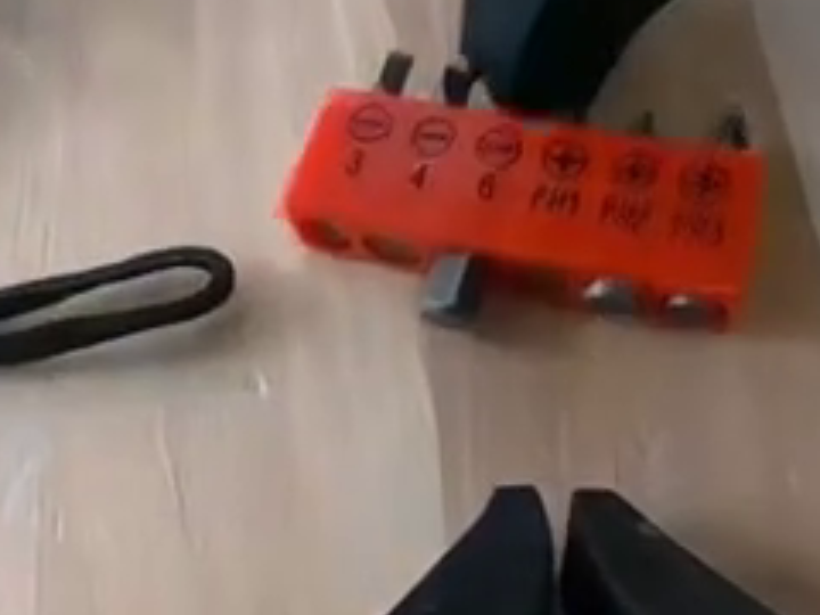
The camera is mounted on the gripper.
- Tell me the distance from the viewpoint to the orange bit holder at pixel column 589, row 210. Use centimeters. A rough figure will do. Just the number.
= 11
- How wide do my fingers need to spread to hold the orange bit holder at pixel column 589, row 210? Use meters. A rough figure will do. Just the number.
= 0.02
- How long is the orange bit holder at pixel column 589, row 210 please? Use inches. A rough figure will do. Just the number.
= 2
